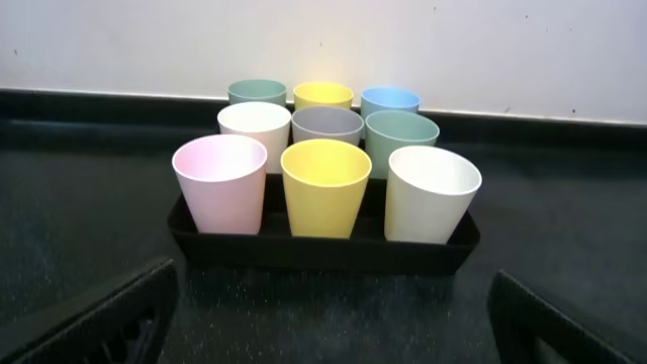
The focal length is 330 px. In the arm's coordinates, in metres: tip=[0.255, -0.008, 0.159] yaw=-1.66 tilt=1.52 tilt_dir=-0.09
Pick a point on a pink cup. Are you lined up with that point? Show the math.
Pink cup: at (218, 161)
Spot straight below the gripper: below the picture
Gap right in the picture ≈ -0.098 m
Gap up in the picture ≈ 0.195 m
Picture right, in the arm's axes = (cos(yaw), sin(yaw)) = (cos(-1.66), sin(-1.66)) = (-0.089, -0.996)
Picture up, in the arm's axes = (-sin(yaw), cos(yaw)) = (0.996, -0.089)
Move = gap right × picture right + gap up × picture up = -0.098 × (-0.089, -0.996) + 0.195 × (0.996, -0.089) = (0.203, 0.080) m
Goal = tip + move = (0.255, -0.008) + (0.203, 0.080) = (0.458, 0.072) m
Length of the move = √(0.203² + 0.080²) = 0.218 m
Lined up (within 0.02 m)? 0.218 ≥ 0.02, so no
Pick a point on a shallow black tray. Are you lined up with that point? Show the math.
Shallow black tray: at (362, 253)
Spot straight below the gripper: below the picture
Gap right in the picture ≈ 0.035 m
Gap up in the picture ≈ 0.146 m
Picture right, in the arm's axes = (cos(yaw), sin(yaw)) = (cos(-1.66), sin(-1.66)) = (-0.089, -0.996)
Picture up, in the arm's axes = (-sin(yaw), cos(yaw)) = (0.996, -0.089)
Move = gap right × picture right + gap up × picture up = 0.035 × (-0.089, -0.996) + 0.146 × (0.996, -0.089) = (0.142, -0.048) m
Goal = tip + move = (0.255, -0.008) + (0.142, -0.048) = (0.397, -0.056) m
Length of the move = √(0.142² + (-0.048)²) = 0.150 m
Lined up (within 0.02 m)? 0.150 ≥ 0.02, so no
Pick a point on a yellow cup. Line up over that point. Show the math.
Yellow cup: at (327, 166)
Spot straight below the gripper: below the picture
Gap right in the picture ≈ 0.000 m
Gap up in the picture ≈ 0.210 m
Picture right, in the arm's axes = (cos(yaw), sin(yaw)) = (cos(-1.66), sin(-1.66)) = (-0.089, -0.996)
Picture up, in the arm's axes = (-sin(yaw), cos(yaw)) = (0.996, -0.089)
Move = gap right × picture right + gap up × picture up = 0.000 × (-0.089, -0.996) + 0.210 × (0.996, -0.089) = (0.209, -0.019) m
Goal = tip + move = (0.255, -0.008) + (0.209, -0.019) = (0.464, -0.027) m
Length of the move = √(0.209² + (-0.019)²) = 0.210 m
Lined up to begin with (within 0.02 m)? 0.210 ≥ 0.02, so no
